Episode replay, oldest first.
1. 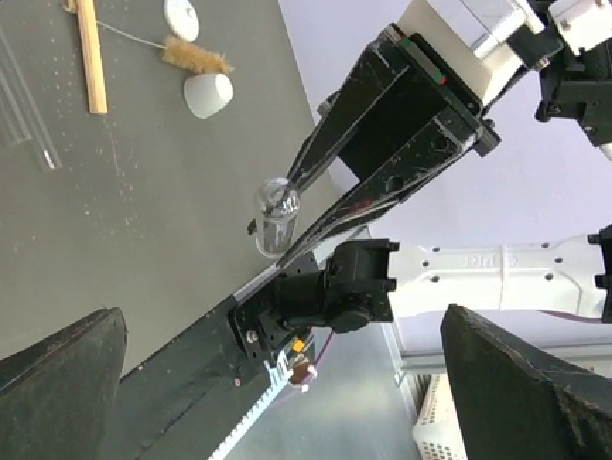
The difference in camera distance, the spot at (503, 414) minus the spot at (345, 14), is -72.0 centimetres.
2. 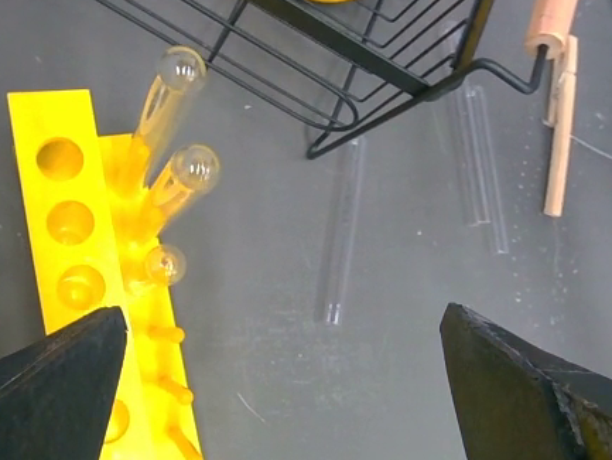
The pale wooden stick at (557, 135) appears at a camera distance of 51.8 centimetres.
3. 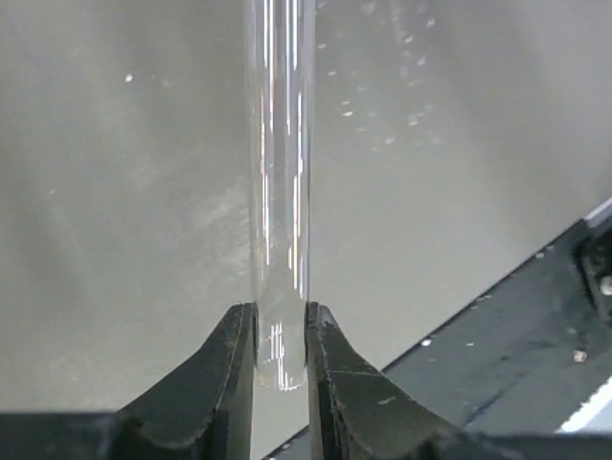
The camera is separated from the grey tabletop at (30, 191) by 21.9 centimetres.
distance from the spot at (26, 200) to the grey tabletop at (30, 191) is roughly 0.4 centimetres
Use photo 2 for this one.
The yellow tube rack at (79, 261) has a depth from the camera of 25.7 centimetres.
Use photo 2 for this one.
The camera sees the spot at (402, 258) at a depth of 44.0 centimetres.
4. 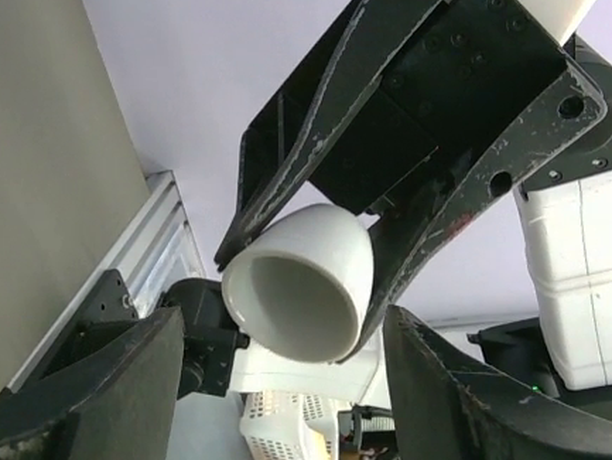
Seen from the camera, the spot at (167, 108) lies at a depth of 67.9 centimetres.
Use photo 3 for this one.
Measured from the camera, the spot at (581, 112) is 37.5 centimetres away.
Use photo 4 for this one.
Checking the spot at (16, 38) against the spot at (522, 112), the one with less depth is the spot at (522, 112).
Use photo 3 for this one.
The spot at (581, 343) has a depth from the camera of 38.1 centimetres.
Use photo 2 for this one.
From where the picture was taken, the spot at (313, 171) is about 42.0 centimetres away.
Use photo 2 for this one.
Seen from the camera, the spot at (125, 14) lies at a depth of 35.4 centimetres.
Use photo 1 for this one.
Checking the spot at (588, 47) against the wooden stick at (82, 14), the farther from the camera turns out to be the wooden stick at (82, 14).
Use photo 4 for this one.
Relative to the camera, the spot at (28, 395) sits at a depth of 8.4 centimetres.
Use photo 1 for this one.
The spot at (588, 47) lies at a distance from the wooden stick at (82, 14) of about 38.9 centimetres.
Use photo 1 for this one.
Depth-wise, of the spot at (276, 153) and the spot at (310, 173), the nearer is the spot at (310, 173).
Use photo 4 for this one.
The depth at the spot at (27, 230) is 42.3 centimetres.
